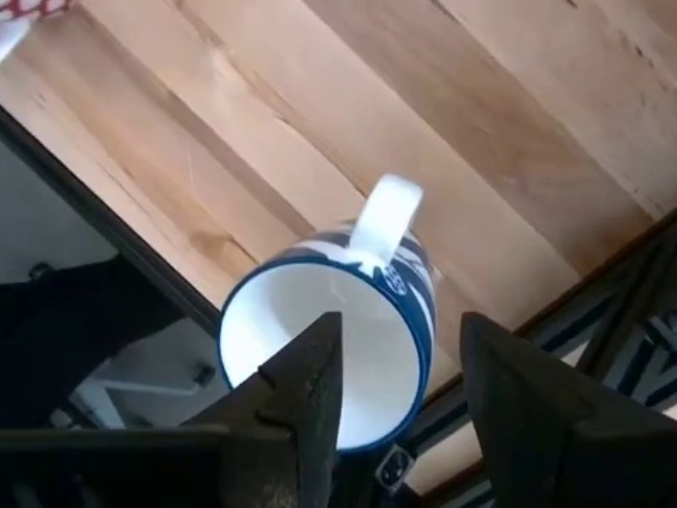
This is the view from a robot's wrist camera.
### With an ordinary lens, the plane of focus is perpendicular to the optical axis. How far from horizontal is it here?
25°.

